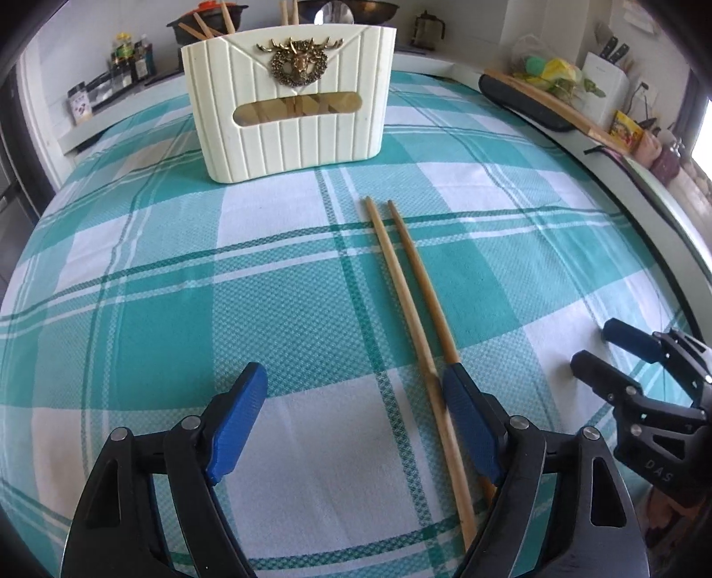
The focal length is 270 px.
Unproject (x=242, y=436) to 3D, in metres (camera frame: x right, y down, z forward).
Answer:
(-0.040, 0.051, 0.083)

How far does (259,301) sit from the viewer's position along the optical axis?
0.462 ft

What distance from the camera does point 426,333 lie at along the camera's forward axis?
5.32 inches

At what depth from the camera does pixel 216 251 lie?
0.521 feet

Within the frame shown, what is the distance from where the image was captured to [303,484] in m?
0.09

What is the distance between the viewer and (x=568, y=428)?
4.13 inches

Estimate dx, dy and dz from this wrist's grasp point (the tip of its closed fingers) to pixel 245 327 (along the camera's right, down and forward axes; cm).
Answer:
(-5.5, -1.8, 0.1)

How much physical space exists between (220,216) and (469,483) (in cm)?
22.1

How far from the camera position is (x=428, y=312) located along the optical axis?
142 mm

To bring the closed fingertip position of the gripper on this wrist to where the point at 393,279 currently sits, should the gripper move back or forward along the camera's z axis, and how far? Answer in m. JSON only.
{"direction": "forward", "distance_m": 0.022}

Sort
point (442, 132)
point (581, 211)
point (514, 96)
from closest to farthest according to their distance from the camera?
point (581, 211)
point (442, 132)
point (514, 96)

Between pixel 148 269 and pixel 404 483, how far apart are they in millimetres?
193

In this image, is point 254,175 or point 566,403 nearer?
point 566,403

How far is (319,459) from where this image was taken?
9.9 cm

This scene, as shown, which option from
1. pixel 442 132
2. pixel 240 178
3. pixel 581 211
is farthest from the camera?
pixel 442 132

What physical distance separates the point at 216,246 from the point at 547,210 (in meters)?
0.29

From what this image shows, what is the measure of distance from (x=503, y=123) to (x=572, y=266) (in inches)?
13.58

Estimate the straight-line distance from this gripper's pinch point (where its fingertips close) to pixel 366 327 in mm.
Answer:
20

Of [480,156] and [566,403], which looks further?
[480,156]

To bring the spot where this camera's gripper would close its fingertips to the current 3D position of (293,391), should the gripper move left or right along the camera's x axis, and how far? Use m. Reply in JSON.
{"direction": "left", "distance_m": 0.027}

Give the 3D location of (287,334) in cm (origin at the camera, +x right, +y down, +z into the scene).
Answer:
(-3.2, 1.9, 13.1)

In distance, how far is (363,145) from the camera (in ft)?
0.69

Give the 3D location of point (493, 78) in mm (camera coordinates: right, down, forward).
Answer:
(307, -475, 403)

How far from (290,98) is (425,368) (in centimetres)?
19.5

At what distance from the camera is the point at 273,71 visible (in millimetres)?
133

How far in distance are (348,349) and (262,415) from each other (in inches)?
2.00

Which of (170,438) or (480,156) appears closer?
(170,438)
